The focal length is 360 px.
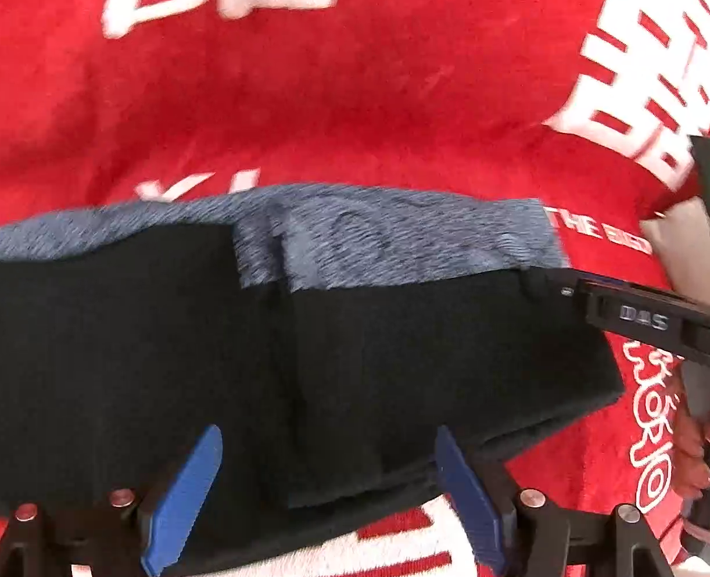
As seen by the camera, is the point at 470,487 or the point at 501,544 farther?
the point at 470,487

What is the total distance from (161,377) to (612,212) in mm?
502

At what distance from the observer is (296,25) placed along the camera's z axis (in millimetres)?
178

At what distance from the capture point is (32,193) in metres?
0.218

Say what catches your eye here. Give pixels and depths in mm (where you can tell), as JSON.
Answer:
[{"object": "red blanket", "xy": [302, 97], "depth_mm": 232}, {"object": "pants", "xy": [105, 376], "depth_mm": 179}, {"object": "beige pillow", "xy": [692, 248]}, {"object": "blue-grey patterned waistband", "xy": [407, 242]}]

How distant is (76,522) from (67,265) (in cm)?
22.4

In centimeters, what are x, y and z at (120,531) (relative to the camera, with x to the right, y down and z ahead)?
(-5.0, 5.1, 5.2)

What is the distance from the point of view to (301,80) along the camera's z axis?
0.218 metres

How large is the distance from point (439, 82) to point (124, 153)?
0.822 ft

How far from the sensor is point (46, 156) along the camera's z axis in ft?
0.658

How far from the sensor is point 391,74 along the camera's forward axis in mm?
224

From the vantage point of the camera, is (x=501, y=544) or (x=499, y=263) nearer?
(x=501, y=544)

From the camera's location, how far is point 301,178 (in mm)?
275

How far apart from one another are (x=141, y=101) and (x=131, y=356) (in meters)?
0.178

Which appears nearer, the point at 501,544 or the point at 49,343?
the point at 501,544

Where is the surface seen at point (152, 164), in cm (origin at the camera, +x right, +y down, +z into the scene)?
(-16.3, -10.8, 25.1)

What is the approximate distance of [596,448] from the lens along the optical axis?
8.68 inches

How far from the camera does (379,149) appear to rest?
29.2 cm
